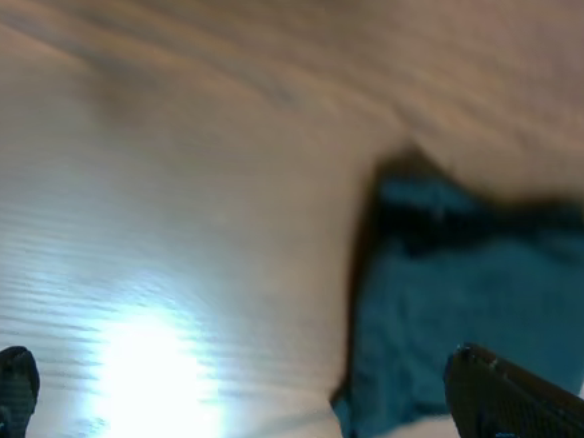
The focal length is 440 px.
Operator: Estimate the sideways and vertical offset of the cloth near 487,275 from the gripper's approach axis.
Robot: 153 mm right, 80 mm down
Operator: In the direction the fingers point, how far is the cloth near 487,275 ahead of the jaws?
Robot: 154 mm
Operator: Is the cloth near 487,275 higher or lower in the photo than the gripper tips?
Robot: higher
